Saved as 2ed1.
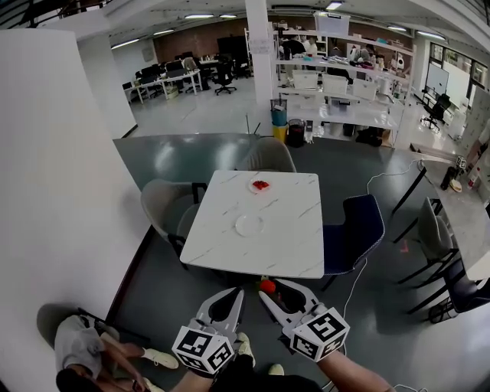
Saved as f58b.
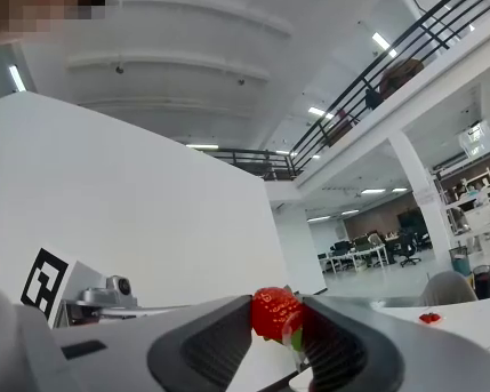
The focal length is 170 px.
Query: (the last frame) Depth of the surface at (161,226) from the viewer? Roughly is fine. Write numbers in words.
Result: four feet
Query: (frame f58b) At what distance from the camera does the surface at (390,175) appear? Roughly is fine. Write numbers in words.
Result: thirteen feet
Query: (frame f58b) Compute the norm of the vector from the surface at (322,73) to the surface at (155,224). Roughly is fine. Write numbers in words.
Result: twenty feet
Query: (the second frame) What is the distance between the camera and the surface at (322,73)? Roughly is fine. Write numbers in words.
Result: fifteen feet
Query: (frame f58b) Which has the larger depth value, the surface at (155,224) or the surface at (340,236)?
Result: the surface at (340,236)
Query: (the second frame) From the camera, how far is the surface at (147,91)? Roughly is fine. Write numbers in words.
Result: fifteen feet
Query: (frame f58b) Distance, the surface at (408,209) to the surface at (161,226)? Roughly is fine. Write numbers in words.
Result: twenty-five feet
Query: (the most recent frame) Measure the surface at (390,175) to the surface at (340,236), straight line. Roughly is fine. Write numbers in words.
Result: ten feet
